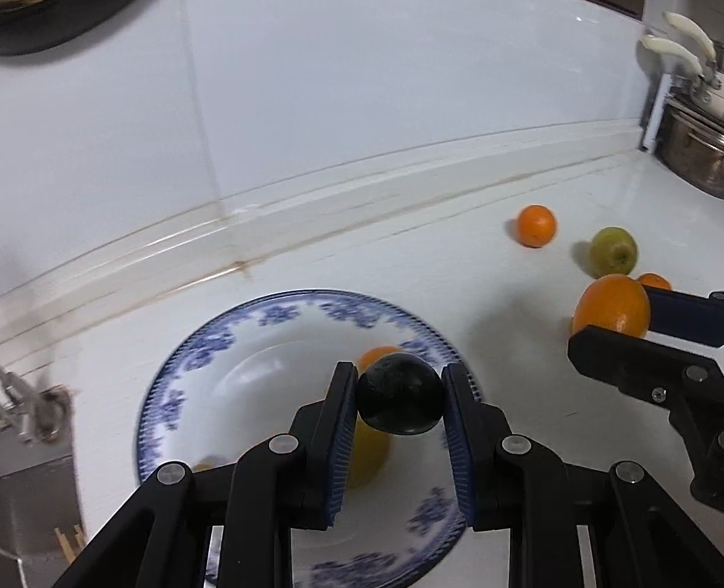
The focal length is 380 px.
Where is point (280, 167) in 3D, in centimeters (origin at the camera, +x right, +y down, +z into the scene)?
(-7.1, -10.6, 30.6)

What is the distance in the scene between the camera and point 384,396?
0.359 ft

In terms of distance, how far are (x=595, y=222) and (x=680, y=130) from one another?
345 mm

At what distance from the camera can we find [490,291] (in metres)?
0.300

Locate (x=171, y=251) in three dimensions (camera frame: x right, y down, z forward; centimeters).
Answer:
(-16.2, -3.4, 29.2)

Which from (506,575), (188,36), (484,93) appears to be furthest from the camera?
(484,93)

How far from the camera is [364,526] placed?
0.576ft

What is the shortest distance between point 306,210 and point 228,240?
0.074m

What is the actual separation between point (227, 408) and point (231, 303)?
10.1 centimetres

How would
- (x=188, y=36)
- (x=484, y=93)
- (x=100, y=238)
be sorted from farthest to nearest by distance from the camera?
(x=484, y=93)
(x=100, y=238)
(x=188, y=36)

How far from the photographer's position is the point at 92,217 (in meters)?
0.246

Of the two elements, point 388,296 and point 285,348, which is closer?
point 285,348

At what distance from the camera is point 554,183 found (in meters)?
0.430

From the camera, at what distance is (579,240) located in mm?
346

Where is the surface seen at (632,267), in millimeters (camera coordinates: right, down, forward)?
(243, -22, 279)

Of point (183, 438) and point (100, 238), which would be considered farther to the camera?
point (100, 238)

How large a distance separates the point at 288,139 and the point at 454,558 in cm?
31.6

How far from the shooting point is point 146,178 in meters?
0.252

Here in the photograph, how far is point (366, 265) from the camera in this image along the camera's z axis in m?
0.330

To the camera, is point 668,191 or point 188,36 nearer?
point 188,36

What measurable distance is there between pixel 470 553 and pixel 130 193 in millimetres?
335

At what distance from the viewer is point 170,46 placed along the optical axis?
0.647 feet

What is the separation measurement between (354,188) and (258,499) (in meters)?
0.308
